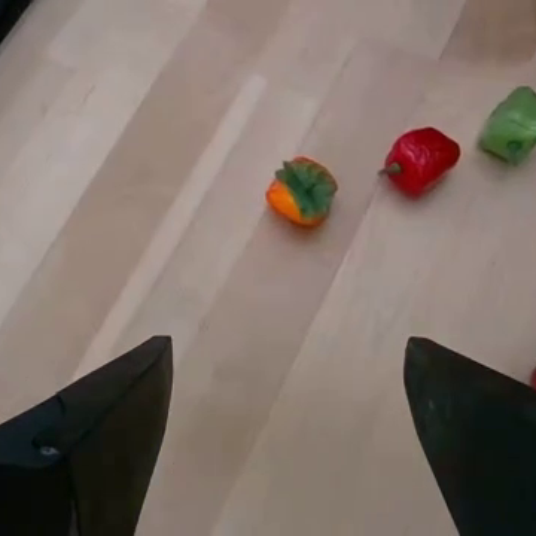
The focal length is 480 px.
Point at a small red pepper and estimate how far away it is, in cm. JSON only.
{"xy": [422, 158], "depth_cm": 23.5}
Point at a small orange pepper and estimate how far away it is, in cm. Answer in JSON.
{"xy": [300, 194], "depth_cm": 23.1}
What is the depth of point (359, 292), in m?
0.24
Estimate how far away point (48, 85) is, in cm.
28.3
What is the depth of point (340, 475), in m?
0.22
